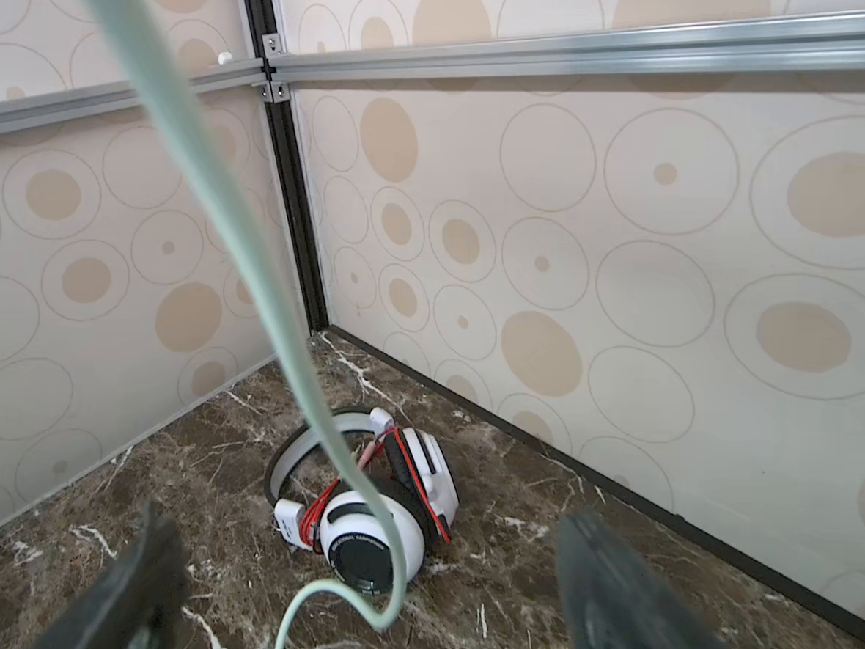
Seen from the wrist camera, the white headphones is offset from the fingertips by 0.042 metres to the right.
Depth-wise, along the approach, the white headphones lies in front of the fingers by 0.252 metres.
